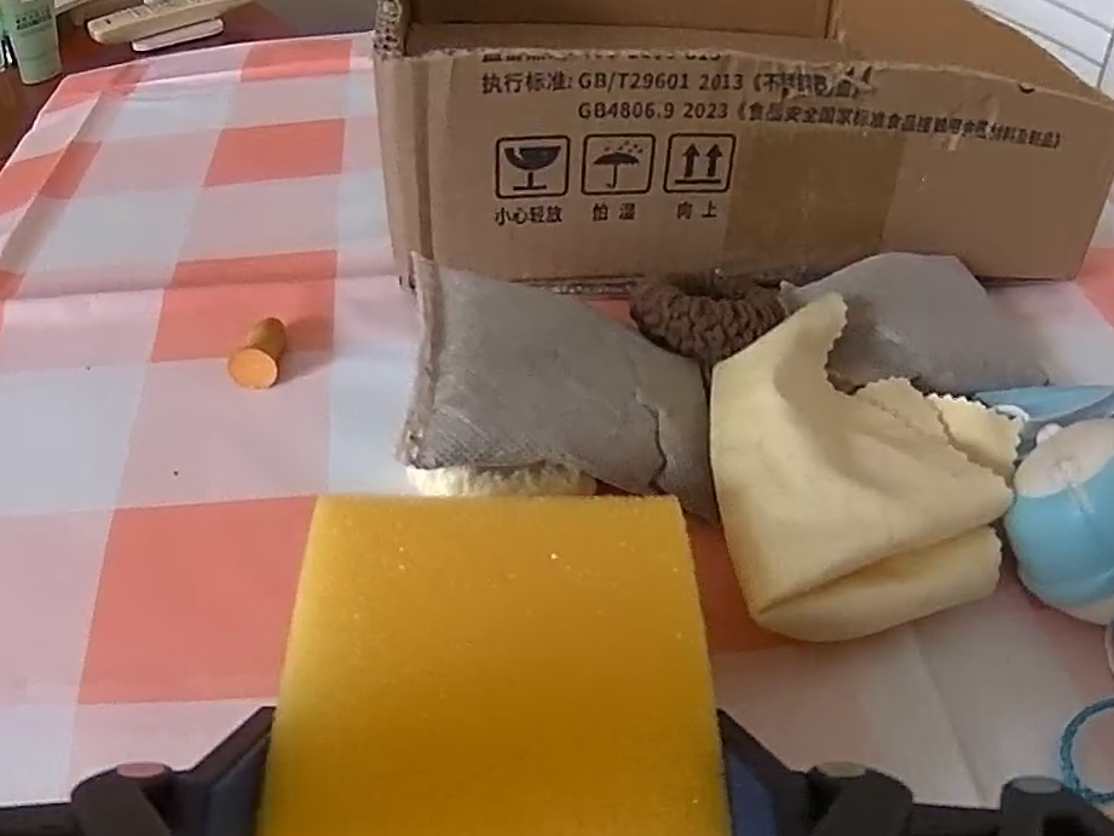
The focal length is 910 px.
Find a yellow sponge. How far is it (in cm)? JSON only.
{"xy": [494, 784], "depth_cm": 11.4}
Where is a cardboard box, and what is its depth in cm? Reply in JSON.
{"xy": [601, 101], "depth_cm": 22.0}
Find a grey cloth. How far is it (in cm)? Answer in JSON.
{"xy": [527, 374], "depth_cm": 20.0}
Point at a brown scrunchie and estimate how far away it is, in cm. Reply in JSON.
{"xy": [709, 320], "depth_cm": 22.1}
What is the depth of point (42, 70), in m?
0.557
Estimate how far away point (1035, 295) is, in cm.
28.1
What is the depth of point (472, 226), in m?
0.245
